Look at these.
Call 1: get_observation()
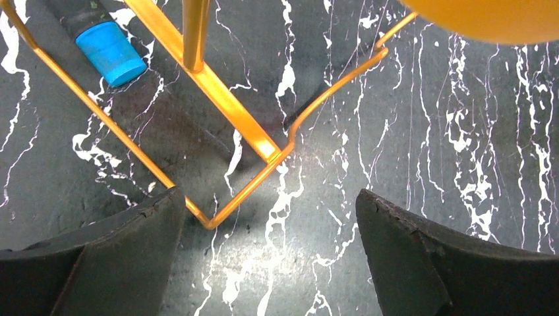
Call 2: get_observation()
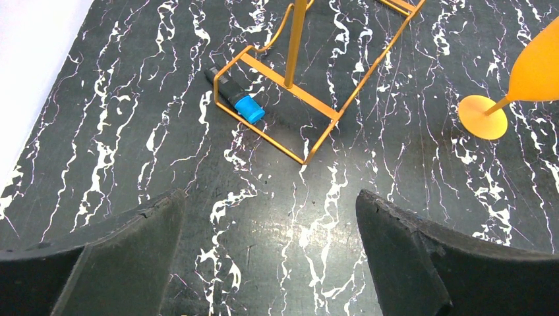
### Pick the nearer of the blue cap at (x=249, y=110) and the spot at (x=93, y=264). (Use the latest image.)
the spot at (x=93, y=264)

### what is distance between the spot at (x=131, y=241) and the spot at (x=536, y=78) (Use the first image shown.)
approximately 44.0 cm

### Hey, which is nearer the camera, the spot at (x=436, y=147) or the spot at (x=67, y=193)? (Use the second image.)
the spot at (x=67, y=193)

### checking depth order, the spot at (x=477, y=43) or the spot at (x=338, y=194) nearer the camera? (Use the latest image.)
the spot at (x=338, y=194)

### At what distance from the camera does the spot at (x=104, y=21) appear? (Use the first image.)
approximately 17.3 cm

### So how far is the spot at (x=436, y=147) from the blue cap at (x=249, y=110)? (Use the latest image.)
approximately 26.3 cm

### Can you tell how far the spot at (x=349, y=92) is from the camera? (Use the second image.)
approximately 41.5 cm

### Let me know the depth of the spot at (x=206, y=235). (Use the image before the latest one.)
approximately 20.1 cm

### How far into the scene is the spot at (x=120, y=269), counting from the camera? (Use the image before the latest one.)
approximately 8.7 cm

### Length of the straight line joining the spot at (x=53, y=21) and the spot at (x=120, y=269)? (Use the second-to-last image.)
approximately 17.7 cm

